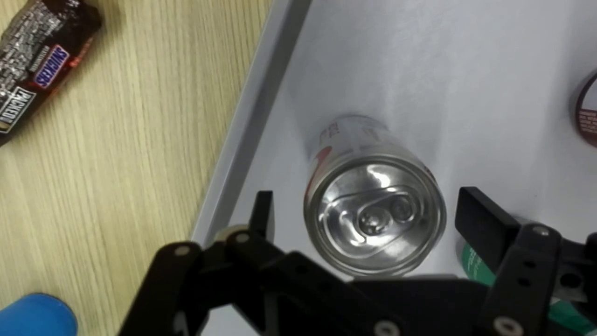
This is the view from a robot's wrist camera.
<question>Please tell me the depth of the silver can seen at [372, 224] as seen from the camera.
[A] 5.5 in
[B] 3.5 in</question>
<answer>[A] 5.5 in</answer>
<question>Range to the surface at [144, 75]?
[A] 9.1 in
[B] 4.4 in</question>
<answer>[A] 9.1 in</answer>
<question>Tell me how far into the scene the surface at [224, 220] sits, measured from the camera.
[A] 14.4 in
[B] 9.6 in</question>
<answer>[B] 9.6 in</answer>
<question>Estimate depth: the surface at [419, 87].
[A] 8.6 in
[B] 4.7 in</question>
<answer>[A] 8.6 in</answer>
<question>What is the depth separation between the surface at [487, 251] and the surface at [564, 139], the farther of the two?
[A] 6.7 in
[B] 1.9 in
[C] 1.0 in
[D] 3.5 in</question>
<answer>[D] 3.5 in</answer>
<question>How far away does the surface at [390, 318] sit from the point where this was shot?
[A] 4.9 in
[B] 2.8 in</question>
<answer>[B] 2.8 in</answer>
